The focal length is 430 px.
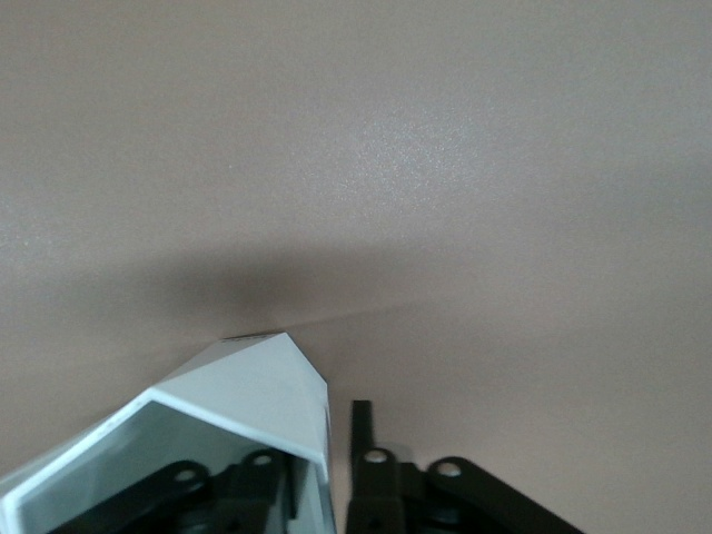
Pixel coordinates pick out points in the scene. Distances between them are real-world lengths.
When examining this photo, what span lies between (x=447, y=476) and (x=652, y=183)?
0.545 ft

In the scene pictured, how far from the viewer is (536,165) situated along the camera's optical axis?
0.625 feet

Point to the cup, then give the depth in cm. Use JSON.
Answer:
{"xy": [250, 388], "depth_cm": 13.9}

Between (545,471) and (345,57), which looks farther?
(545,471)

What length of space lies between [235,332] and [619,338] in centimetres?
17.9

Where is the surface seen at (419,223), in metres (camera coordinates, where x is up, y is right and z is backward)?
(0.020, 0.027, -0.192)

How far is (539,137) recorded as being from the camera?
189 mm

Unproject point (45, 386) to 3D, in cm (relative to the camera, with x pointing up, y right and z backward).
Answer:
(-5.5, -14.6, -19.8)

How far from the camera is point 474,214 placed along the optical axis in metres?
0.192

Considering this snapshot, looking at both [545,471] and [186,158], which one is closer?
[186,158]

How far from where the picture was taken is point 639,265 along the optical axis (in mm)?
197

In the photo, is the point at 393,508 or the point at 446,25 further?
the point at 446,25

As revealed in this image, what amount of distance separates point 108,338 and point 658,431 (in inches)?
10.40

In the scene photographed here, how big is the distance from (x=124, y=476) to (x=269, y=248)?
101mm

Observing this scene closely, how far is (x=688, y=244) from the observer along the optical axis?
196 millimetres

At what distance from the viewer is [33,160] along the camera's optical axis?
0.186 m

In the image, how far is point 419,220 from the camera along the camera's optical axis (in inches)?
7.57

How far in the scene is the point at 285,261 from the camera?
19.3cm
